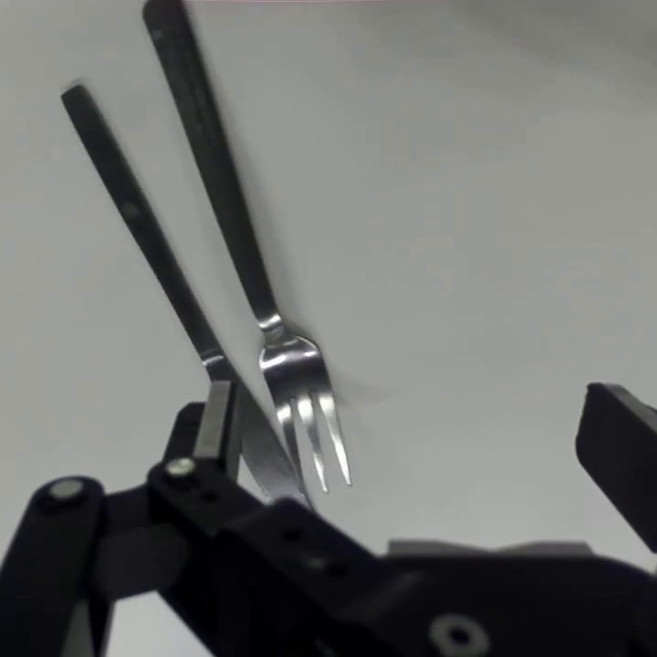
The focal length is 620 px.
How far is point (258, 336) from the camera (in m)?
0.249
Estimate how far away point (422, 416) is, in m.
0.247
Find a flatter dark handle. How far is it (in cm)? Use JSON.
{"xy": [99, 144], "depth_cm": 23.7}
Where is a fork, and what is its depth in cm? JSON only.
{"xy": [298, 384], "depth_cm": 25.1}
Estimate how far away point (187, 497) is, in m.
0.107
